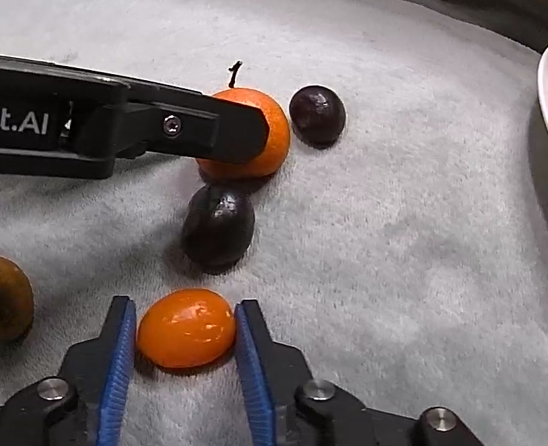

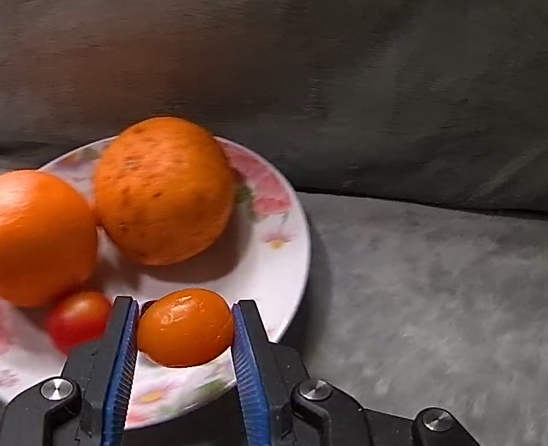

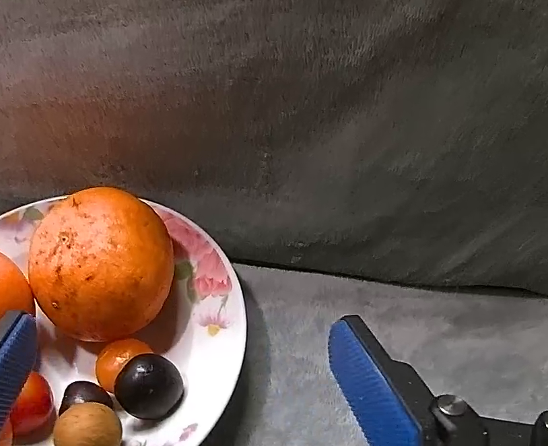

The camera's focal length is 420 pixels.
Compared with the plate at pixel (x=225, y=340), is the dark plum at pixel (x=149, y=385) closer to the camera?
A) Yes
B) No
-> A)
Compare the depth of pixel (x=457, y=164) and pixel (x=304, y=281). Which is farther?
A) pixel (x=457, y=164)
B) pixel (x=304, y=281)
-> B)
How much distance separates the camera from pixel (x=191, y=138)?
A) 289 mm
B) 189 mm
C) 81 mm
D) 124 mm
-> B)
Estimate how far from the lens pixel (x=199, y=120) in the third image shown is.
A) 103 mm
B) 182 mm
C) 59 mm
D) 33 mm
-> B)
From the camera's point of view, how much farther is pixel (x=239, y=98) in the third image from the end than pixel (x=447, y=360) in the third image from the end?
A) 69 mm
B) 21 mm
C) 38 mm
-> B)
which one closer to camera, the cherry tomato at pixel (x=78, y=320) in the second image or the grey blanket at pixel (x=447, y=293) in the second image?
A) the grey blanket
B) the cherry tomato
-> B)
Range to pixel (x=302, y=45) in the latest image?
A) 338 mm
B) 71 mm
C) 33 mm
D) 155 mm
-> D)
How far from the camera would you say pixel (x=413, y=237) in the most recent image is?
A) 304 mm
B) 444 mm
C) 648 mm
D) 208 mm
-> D)
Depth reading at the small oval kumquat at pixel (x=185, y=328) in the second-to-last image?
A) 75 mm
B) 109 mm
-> B)
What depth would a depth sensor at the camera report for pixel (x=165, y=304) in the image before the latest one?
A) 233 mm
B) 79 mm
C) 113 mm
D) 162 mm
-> C)
